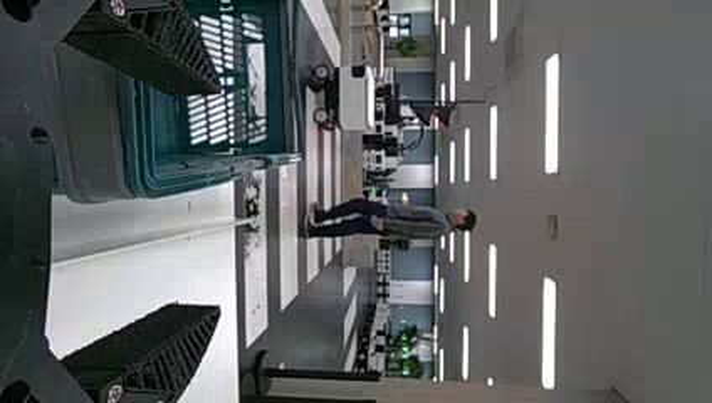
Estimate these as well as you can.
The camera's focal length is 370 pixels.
- Depth-wise, the surface at (643, 274) or the surface at (585, 83): which comes first?
- the surface at (643, 274)
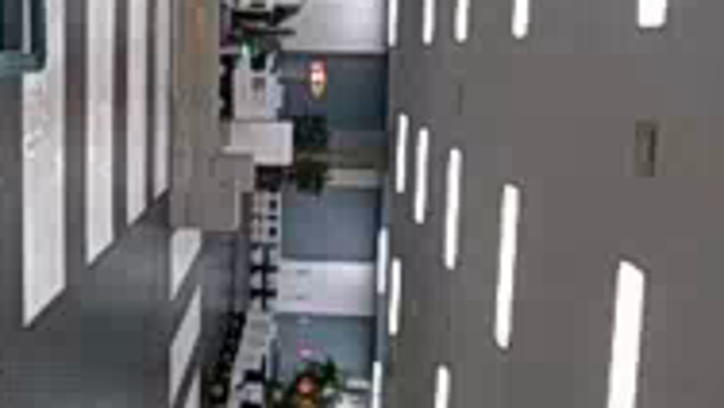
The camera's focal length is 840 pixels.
- Depth-wise, the surface at (333, 1) or the surface at (714, 325): which comes first?
- the surface at (714, 325)
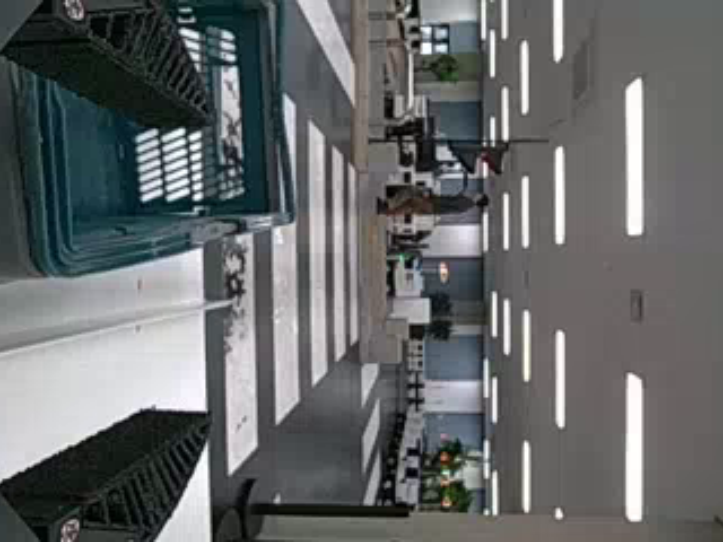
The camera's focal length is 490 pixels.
- Depth-wise, the surface at (507, 238) or the surface at (588, 308): which comes first?
- the surface at (588, 308)
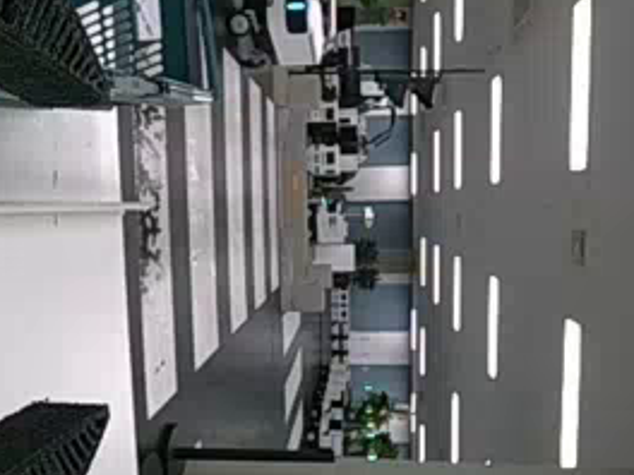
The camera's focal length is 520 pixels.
- Depth-wise, the surface at (260, 464) or the surface at (359, 308): which comes first?
- the surface at (260, 464)
